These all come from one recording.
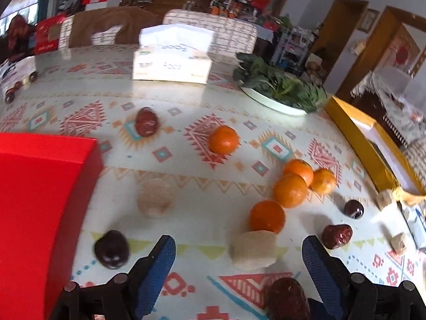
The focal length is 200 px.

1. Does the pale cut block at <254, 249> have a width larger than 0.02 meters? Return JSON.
{"estimate": true}
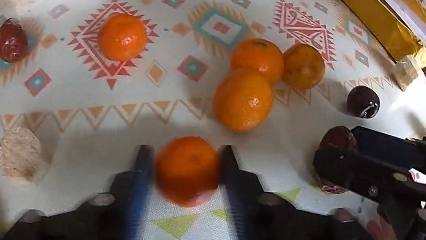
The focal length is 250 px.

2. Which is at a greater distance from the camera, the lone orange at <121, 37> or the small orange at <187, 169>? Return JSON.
{"estimate": "lone orange"}
